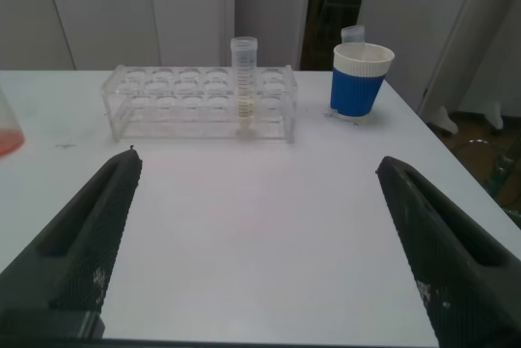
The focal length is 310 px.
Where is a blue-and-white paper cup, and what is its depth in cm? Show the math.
Pixel: (354, 101)
Edges: (359, 116), (364, 42)
Apparent span = √((364 − 359)² + (116 − 42)²) = 74 px
Real span ≈ 10.1 cm
Depth = focal length × real span / apparent span = 310 × 10.1 / 74 = 42.3 cm
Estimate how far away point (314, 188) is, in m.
0.344
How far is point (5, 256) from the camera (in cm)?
27.9
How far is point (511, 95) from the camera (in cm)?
169.7
